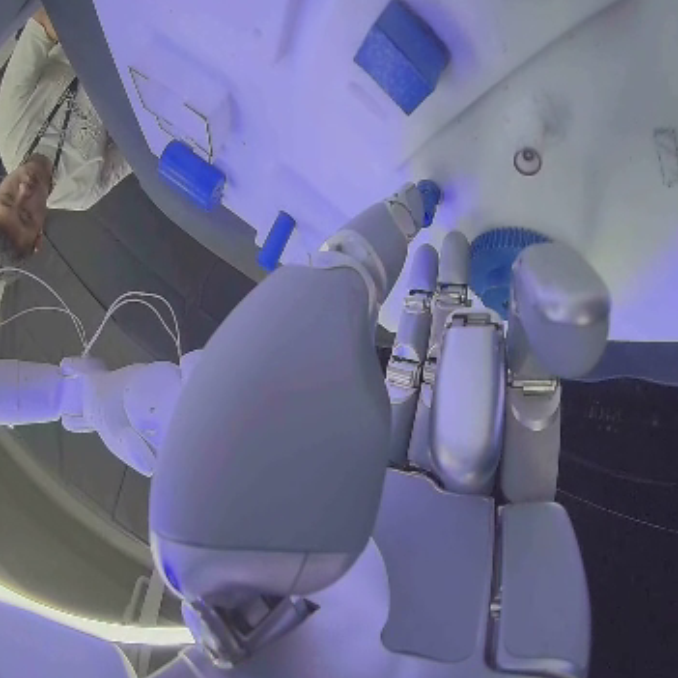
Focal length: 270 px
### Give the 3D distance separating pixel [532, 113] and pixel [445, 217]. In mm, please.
My estimate is 66 mm.

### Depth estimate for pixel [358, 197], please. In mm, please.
148 mm.

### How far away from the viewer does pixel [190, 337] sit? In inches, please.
Around 46.7 in.

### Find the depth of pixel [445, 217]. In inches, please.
It's about 4.8 in away.

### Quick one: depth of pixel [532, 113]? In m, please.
Pixel [532, 113] sits about 0.057 m away.

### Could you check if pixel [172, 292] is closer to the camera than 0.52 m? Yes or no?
no

